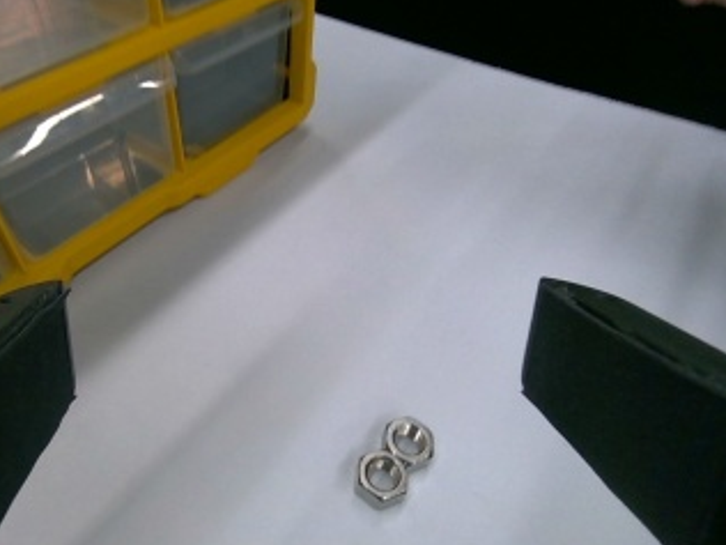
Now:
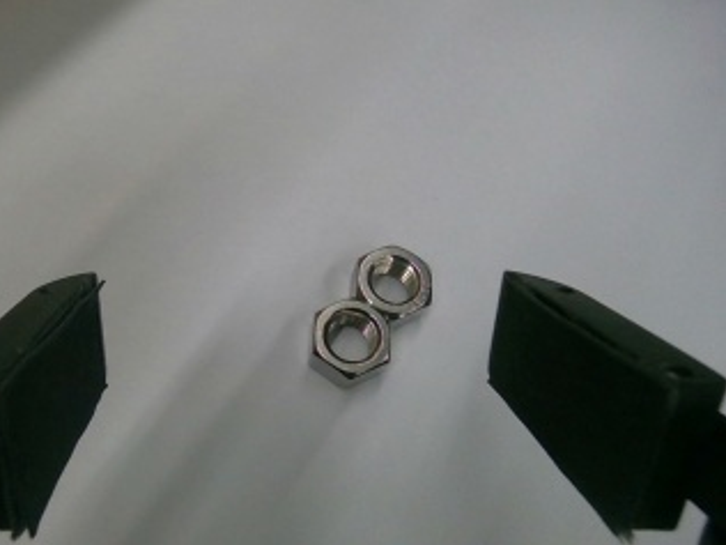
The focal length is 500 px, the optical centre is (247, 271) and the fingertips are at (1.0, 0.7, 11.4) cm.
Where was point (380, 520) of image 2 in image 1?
out of view
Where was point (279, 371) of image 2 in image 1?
[334, 497]
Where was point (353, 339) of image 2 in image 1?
[383, 477]
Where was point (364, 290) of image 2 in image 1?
[390, 445]
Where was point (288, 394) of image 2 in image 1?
[340, 513]
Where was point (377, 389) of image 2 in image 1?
[400, 513]
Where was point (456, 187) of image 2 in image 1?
[450, 379]
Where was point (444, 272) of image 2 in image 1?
[443, 437]
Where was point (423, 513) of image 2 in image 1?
out of view
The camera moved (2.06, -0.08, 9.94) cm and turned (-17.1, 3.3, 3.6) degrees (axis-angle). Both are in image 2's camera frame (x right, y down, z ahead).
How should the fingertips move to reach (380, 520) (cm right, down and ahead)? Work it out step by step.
In image 1: out of view, so can't triangulate
Depth by eye: about 12.4 cm
Right of the camera = (x - centre x) * depth / focal length = (380 - 247) * 12.4 / 500 = 3.3 cm
Down from the camera = (y - centre y) * depth / focal length = (520 - 271) * 12.4 / 500 = 6.2 cm
Offset = (right, down, depth) - fingertips = (3.3, 6.2, 12.4) - (1.0, 0.7, 11.4) = (2.3, 5.5, 1.0) cm
Between the fingers? no
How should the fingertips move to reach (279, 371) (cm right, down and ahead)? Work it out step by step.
In image 1: (334, 497)
Lens distortion: small
Corrected for the turn = (334, 497) rotated by (17.1, -3.3, -3.6) degrees = (307, 329)
Parallax in y = 329 - 371 = -42 px
Pixels from centre = 329 - 271 = 58 px
Depth = (focal length * move down - pixels from centre * move ahead) / parallax = (500 * (-0.08) - 58 * 9.94) / (-42) = (-40 - 576.52) / (-42) = -616.52 / (-42) = 14.7 cm
Right of the camera = (x - centre x) * depth / focal length = (279 - 247) * 14.7 / 500 = 0.9 cm
Down from the camera = (y - centre y) * depth / focal length = (371 - 271) * 14.7 / 500 = 2.9 cm
Offset = (right, down, depth) - fingertips = (0.9, 2.9, 14.7) - (1.0, 0.7, 11.4) = (-0.1, 2.2, 3.3) cm
Between the fingers? no
